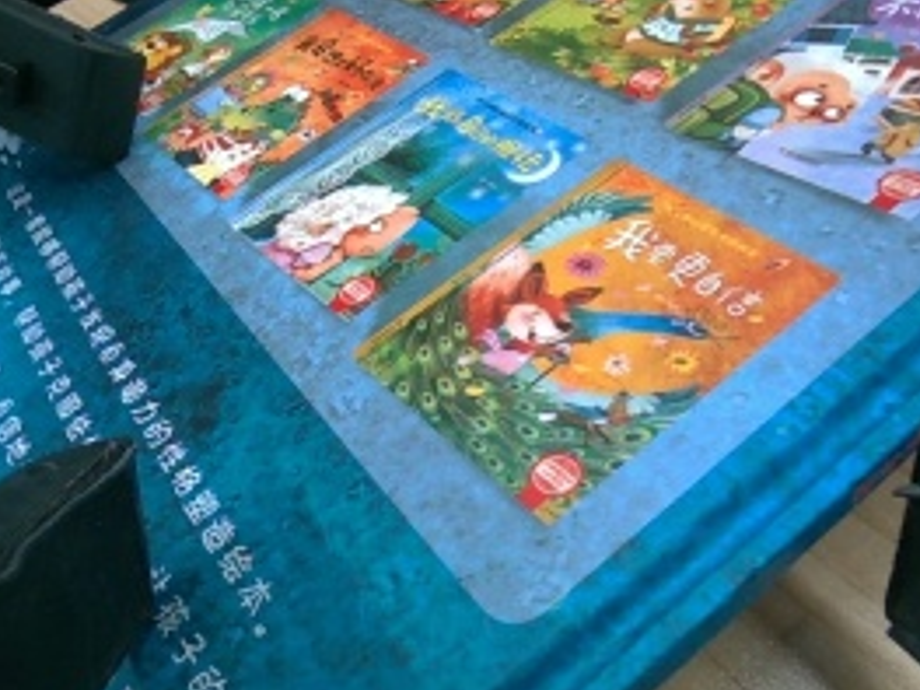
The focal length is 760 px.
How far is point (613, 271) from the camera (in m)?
0.11
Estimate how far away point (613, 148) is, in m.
0.12
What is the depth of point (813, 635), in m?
0.12
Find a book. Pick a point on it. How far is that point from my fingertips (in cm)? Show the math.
Where the fingertips would meet: at (508, 461), depth ≈ 11.2 cm
Book: at (362, 218), depth ≈ 12.8 cm
Forward = object depth − fingertip depth = 12.8 − 11.2 = 1.6 cm
Right of the fingertips ≈ -2.3 cm
Down from the fingertips ≈ -4.0 cm
Total distance = √(forward² + right² + down²) = √(1.6² + (-2.3)² + (-4.0)²) = 4.9 cm
